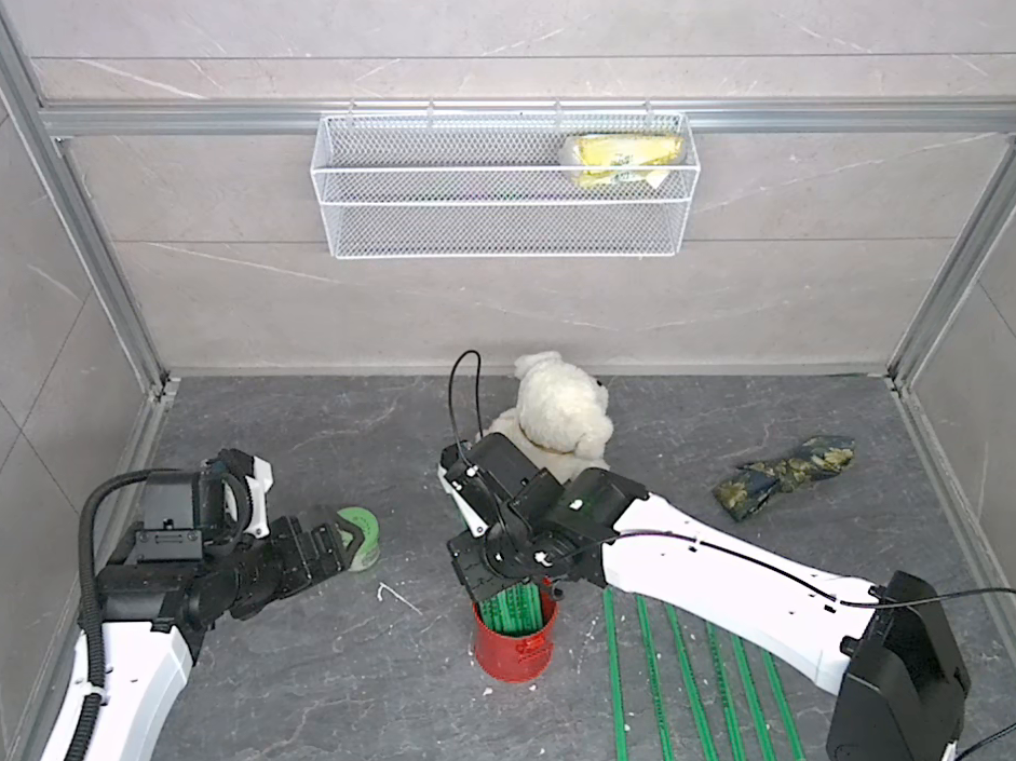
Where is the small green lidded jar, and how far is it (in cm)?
(362, 518), 100.2 cm
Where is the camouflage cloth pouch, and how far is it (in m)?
(741, 495), 1.067 m
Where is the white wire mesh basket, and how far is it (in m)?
(613, 184), 0.908 m
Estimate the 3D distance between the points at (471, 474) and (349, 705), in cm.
40.7
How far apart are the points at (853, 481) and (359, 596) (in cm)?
69.6
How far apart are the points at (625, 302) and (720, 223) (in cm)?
17.9
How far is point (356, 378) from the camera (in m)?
1.232
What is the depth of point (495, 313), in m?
1.190
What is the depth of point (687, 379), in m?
1.230
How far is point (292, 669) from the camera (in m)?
0.926
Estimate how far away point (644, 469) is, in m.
1.121
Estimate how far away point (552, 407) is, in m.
0.927
